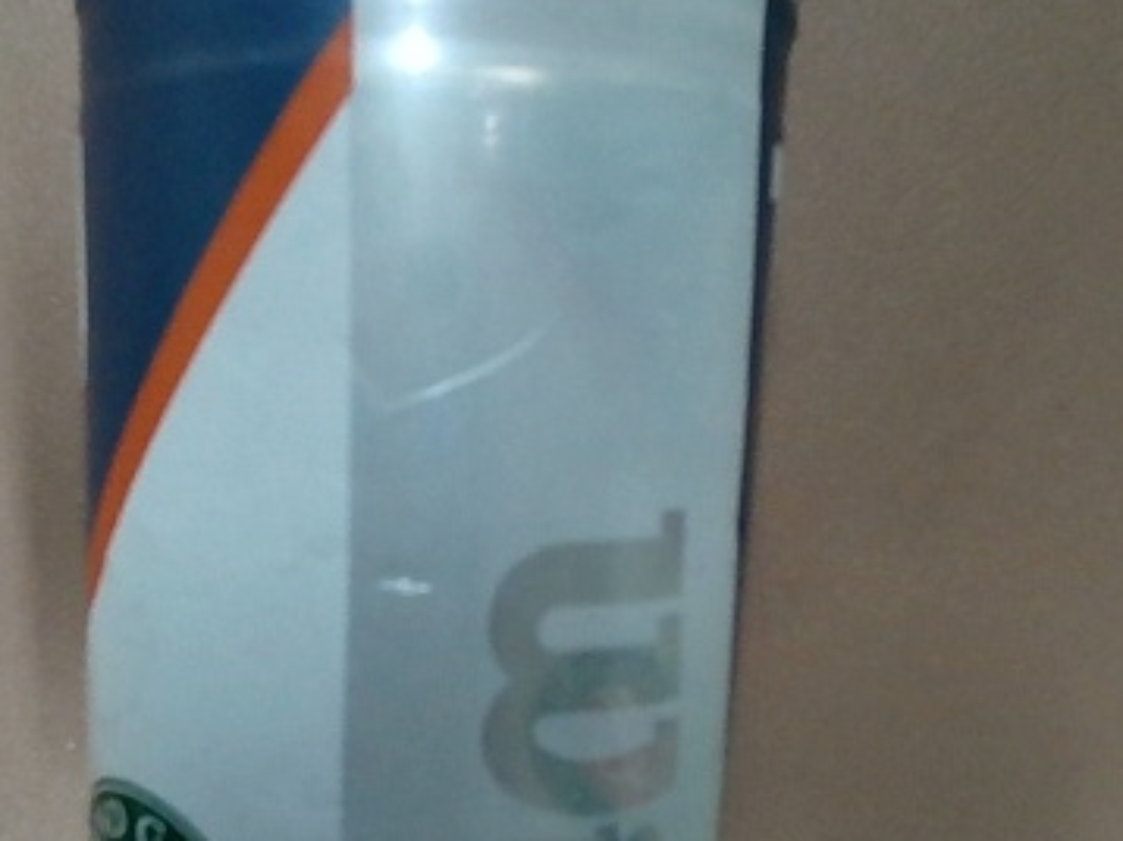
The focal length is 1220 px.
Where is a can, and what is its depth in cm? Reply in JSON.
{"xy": [431, 89], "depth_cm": 9.0}
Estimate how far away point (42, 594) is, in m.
0.172
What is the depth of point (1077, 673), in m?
0.174
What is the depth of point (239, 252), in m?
0.094
